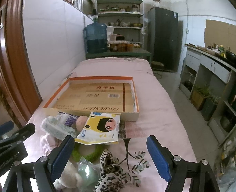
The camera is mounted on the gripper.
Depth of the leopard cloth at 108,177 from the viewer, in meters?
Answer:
About 0.113 m
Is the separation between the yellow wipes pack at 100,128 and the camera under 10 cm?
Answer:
No
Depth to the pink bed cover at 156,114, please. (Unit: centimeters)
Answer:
About 31.3 cm
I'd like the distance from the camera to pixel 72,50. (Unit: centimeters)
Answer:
About 75.3 cm
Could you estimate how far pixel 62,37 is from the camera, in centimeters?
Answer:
About 55.8 cm
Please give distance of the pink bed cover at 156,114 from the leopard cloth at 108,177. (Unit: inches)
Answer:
About 9.7 in
